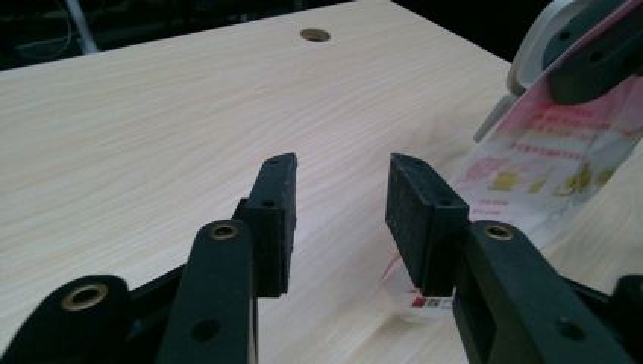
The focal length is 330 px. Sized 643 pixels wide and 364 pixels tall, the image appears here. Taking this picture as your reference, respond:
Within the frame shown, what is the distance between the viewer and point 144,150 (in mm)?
315

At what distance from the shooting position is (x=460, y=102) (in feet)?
1.478

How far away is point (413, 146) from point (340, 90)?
0.410 ft

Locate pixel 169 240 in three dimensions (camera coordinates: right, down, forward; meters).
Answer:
(-0.119, 0.046, 0.258)

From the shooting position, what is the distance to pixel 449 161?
1.200 ft

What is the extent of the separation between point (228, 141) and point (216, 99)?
0.243 ft

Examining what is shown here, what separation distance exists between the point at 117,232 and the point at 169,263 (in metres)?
0.051

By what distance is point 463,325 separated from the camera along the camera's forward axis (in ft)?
0.248

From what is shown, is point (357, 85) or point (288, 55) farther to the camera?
point (288, 55)

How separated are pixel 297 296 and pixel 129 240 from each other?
5.41 inches

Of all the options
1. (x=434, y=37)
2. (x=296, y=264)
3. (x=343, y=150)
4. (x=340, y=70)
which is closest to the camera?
(x=296, y=264)

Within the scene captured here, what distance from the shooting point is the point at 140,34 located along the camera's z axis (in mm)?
1570

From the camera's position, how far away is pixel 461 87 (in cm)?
47.9

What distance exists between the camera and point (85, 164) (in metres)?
0.295

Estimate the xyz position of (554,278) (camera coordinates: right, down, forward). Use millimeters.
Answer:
(44, 18, 61)

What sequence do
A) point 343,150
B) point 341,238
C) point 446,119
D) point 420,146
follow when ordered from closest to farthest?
1. point 341,238
2. point 343,150
3. point 420,146
4. point 446,119

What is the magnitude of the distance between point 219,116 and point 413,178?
12.22 inches

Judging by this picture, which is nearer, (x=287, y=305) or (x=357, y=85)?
(x=287, y=305)

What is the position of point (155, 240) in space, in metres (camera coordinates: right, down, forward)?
(-0.129, 0.046, 0.256)

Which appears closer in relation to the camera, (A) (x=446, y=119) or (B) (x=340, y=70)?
(A) (x=446, y=119)

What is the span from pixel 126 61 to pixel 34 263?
0.277 metres

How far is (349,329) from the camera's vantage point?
0.231m

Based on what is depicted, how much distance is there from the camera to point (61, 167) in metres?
0.290
